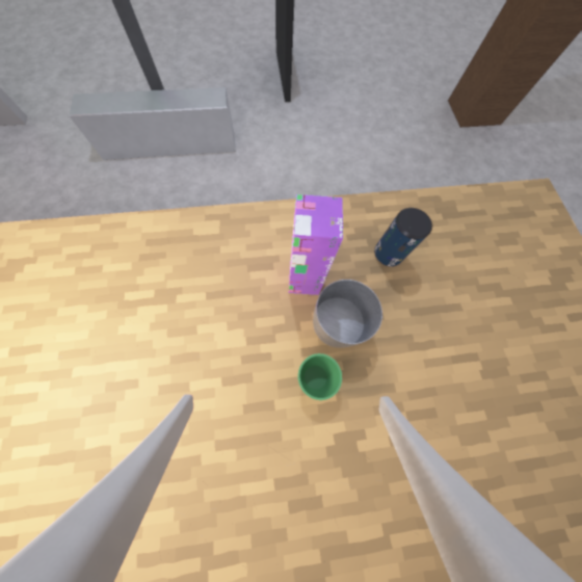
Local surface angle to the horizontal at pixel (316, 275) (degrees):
90°
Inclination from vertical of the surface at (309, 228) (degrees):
90°
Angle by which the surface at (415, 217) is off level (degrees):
0°
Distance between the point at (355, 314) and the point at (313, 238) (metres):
0.241 m
